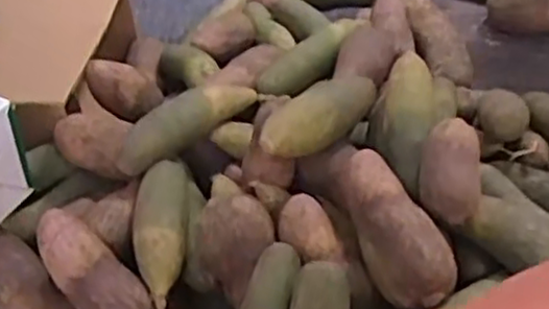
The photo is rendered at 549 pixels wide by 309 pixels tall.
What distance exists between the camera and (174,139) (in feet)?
2.889

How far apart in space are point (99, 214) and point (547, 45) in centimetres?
82.3

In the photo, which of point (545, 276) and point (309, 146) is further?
point (309, 146)

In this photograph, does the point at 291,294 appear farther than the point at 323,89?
No

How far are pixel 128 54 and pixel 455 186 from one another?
722 millimetres

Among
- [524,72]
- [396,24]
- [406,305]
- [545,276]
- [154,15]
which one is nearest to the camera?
[545,276]

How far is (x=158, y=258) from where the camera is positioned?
0.804 meters

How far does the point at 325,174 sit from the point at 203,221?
0.517 feet

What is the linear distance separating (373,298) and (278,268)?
9.5cm

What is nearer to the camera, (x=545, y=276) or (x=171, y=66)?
(x=545, y=276)

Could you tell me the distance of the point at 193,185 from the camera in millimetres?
953

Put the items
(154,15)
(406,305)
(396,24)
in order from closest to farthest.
(406,305) < (396,24) < (154,15)

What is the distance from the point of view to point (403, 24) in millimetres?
1155

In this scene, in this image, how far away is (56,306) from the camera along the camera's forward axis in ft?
2.620

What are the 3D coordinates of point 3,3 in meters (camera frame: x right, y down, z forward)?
(-0.428, -0.239, 1.207)

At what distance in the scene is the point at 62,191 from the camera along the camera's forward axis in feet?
3.225

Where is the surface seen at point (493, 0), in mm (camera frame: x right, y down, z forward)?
(382, -269, 1355)

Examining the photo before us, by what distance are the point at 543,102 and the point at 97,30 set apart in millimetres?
705

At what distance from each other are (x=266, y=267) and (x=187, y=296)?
150 mm

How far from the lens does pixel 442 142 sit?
2.534ft

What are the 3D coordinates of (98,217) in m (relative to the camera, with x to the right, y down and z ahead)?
(-0.196, 0.070, 0.850)

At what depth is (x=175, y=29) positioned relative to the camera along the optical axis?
1488 mm

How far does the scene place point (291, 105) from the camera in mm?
819
